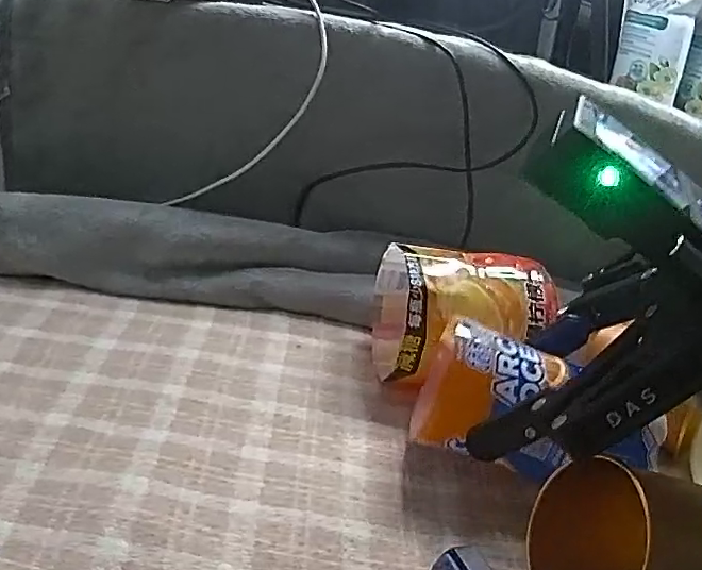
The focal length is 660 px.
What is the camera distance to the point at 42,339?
343 millimetres

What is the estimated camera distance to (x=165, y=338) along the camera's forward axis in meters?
0.371

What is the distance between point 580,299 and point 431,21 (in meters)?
0.990

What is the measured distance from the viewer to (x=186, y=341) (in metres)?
0.373

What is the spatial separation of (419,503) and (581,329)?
11.8 cm

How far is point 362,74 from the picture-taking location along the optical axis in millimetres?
424

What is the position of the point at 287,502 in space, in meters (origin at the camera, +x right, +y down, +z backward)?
(-0.026, 0.094, -0.273)

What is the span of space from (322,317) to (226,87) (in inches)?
6.61

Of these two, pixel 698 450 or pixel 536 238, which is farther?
pixel 536 238

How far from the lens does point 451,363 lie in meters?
0.296

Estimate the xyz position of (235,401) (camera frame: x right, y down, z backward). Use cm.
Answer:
(-5.9, 6.0, -33.2)

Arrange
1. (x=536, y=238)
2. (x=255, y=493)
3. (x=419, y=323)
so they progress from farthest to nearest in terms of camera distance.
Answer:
(x=536, y=238) → (x=419, y=323) → (x=255, y=493)

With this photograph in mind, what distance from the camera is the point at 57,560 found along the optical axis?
209 millimetres

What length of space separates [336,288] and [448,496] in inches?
6.76

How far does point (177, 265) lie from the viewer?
41.4cm

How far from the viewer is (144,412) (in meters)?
0.305

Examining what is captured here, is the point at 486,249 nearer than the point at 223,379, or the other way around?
the point at 223,379

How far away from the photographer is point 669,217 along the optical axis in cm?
20.8

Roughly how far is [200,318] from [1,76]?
9.06 inches

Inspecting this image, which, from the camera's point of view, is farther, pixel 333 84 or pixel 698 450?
pixel 333 84

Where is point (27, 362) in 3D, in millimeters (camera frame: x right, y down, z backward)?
(-173, 39, -320)

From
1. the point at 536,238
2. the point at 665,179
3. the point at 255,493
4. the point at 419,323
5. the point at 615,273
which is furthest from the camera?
the point at 536,238

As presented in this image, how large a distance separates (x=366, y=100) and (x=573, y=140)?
23.6cm
